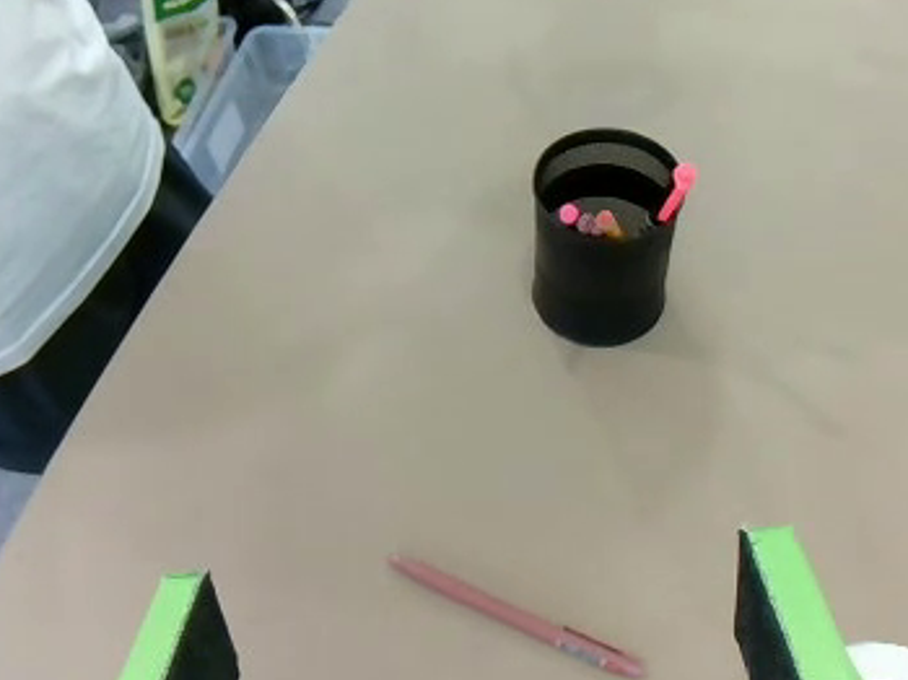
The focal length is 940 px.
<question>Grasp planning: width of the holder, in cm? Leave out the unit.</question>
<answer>7.4</answer>
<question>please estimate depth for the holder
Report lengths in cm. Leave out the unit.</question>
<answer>48.2</answer>
